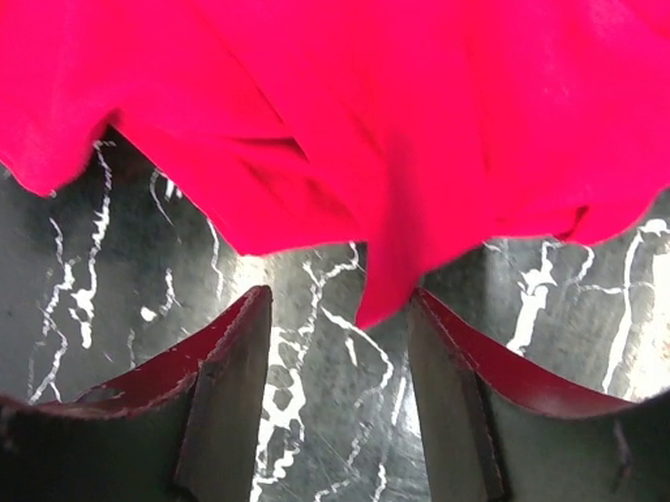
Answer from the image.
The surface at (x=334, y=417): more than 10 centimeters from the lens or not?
Yes
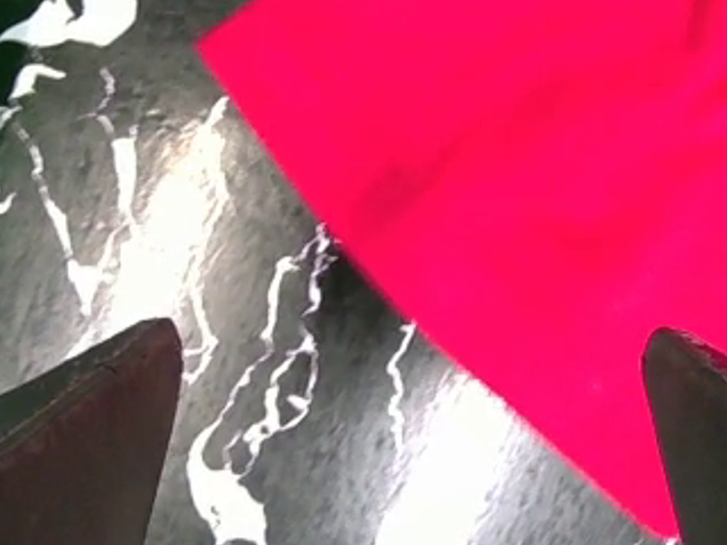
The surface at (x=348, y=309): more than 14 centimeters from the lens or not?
Yes
